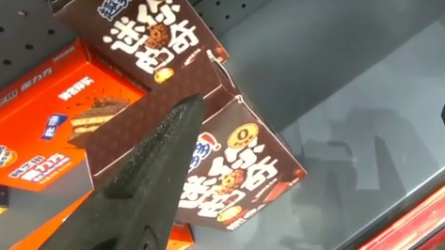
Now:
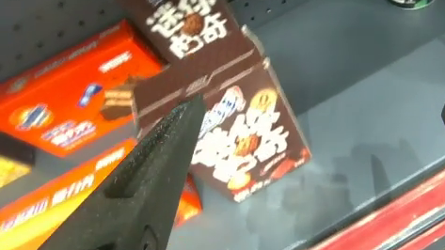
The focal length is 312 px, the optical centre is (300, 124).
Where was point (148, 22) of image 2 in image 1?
[105, 39]
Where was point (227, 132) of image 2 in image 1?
[205, 177]
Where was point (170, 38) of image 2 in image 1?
[135, 53]
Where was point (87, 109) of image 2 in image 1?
[54, 141]
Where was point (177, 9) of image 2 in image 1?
[137, 22]
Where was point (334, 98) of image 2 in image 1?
[325, 102]
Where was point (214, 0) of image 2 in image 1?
[177, 7]
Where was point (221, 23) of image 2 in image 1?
[190, 31]
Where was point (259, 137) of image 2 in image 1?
[244, 170]
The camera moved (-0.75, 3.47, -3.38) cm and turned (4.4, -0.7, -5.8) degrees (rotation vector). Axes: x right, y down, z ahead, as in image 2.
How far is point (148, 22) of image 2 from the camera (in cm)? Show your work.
In image 1: (105, 39)
Lens distortion: small
Without the rotation = (105, 39) rotated by (-4.4, 0.7, 5.8) degrees = (122, 46)
Parallax in x = 122 - 148 = -26 px
Pixels from centre = 122 - 300 = -178 px
Depth = (focal length · move right - pixels from centre · move ahead) / parallax = (312 · (-0.75) - (-178) · (-3.38)) / (-26) = (-234 - 601.64) / (-26) = -835.64 / (-26) = 32.1 cm
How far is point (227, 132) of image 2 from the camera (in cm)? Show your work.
In image 1: (205, 177)
Lens distortion: small
Without the rotation = (205, 177) rotated by (-4.4, 0.7, 5.8) degrees = (202, 192)
Parallax in y = 192 - 132 = 60 px
Pixels from centre = 192 - 124 = 68 px
Depth = (focal length · move down - pixels from centre · move ahead) / parallax = (312 · 3.47 - 68 · (-3.38)) / 60 = (1082.64 - (-229.84)) / 60 = 1312.48 / 60 = 21.9 cm
